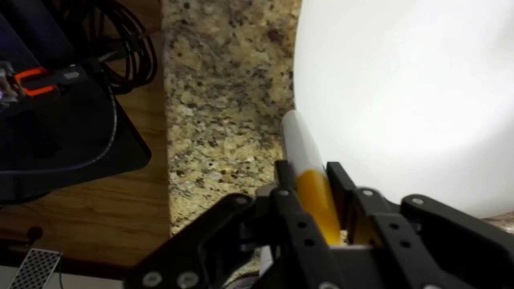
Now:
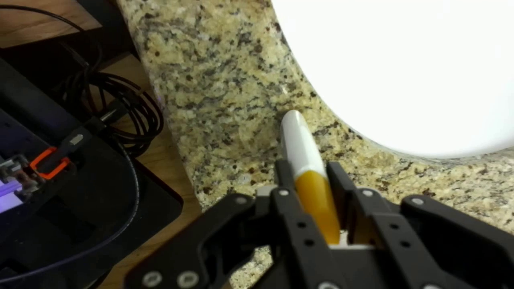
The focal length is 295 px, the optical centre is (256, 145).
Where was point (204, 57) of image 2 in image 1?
[220, 73]
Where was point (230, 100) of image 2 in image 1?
[228, 114]
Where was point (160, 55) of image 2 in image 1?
[182, 57]
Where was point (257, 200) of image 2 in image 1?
on the gripper
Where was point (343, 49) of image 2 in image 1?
[336, 111]
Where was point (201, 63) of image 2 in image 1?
[215, 77]
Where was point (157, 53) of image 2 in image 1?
[179, 54]
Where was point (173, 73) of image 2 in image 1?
[187, 75]
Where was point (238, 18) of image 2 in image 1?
[261, 56]
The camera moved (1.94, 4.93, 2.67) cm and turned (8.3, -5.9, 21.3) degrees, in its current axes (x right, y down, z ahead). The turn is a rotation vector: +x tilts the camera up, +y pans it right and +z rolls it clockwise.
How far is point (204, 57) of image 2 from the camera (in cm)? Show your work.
In image 1: (220, 73)
Lens distortion: small
Without the rotation = (220, 73) rotated by (-8.3, 5.9, -21.3) degrees = (235, 128)
Parallax in y = 128 − 57 = 71 px
Pixels from centre = 128 − 145 = -17 px
Depth = (focal length × move down − pixels from centre × move ahead) ÷ parallax = (295 × 4.93 − (-17) × 2.67) ÷ 71 = (1454.35 − (-45.39)) ÷ 71 = 1499.74 ÷ 71 = 21.1 cm
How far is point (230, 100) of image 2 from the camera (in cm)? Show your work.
In image 1: (228, 114)
Lens distortion: small
Without the rotation = (228, 114) rotated by (-8.3, 5.9, -21.3) degrees = (256, 163)
Parallax in y = 163 − 100 = 63 px
Pixels from centre = 163 − 145 = 18 px
Depth = (focal length × move down − pixels from centre × move ahead) ÷ parallax = (295 × 4.93 − 18 × 2.67) ÷ 63 = (1454.35 − 48.06) ÷ 63 = 1406.29 ÷ 63 = 22.3 cm
